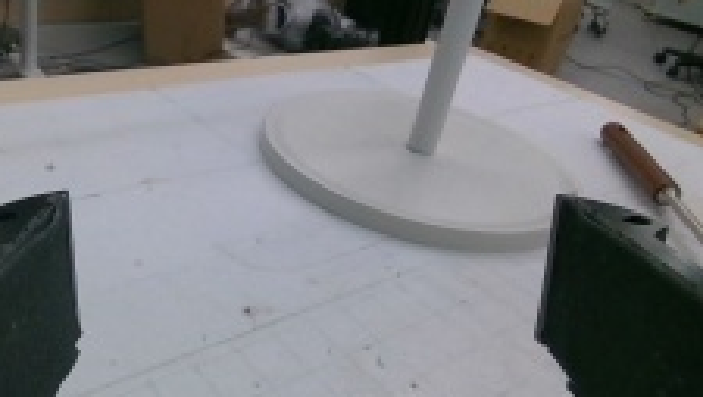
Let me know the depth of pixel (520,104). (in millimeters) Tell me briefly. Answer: The depth is 635 mm.
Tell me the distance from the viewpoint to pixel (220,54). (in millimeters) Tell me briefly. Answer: That's 2497 mm.
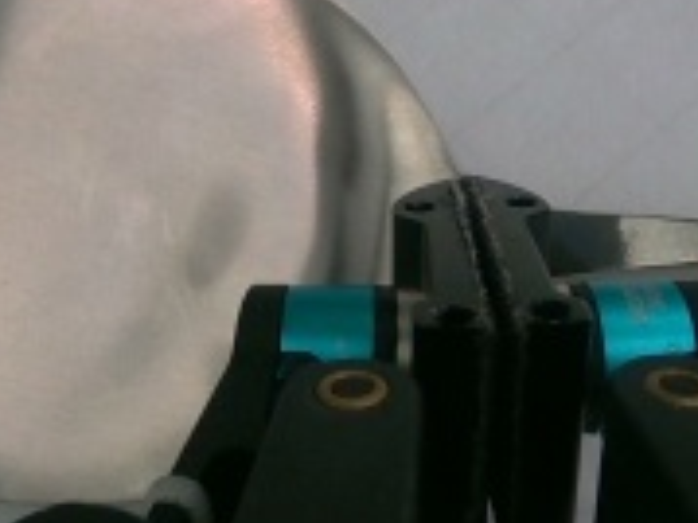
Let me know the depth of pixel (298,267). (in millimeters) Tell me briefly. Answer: The depth is 100 mm.
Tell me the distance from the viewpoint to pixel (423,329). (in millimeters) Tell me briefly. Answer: That's 74 mm.
